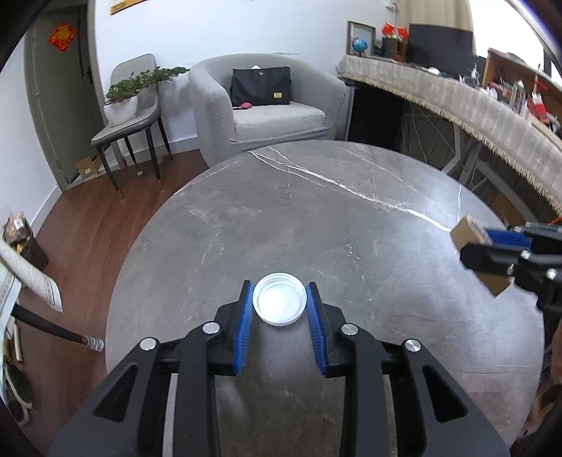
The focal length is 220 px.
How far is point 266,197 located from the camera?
215mm

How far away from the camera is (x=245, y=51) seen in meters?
1.022

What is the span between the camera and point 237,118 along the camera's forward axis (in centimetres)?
82.8

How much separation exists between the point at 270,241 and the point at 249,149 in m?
0.804

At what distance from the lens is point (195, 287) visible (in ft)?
0.478

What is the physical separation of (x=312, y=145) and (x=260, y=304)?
0.259 m

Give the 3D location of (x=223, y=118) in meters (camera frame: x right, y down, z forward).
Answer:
(-0.212, -0.438, 0.724)

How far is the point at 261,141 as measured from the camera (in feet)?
2.883

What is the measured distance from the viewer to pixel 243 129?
31.81 inches

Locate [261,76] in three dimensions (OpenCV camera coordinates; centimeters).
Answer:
(-9.7, -84.3, 94.0)

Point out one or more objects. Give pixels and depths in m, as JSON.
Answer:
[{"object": "white plastic lid", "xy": [280, 303], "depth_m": 0.122}, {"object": "counter", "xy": [351, 218], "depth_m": 0.195}]

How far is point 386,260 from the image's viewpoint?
0.533 ft

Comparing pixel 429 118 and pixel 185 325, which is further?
pixel 429 118

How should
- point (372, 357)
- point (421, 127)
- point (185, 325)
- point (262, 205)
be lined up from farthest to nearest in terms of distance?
point (421, 127), point (262, 205), point (185, 325), point (372, 357)

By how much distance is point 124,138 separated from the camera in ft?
3.676

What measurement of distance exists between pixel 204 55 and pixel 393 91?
115.5cm

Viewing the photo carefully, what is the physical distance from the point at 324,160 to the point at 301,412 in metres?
0.272

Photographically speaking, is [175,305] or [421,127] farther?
[421,127]
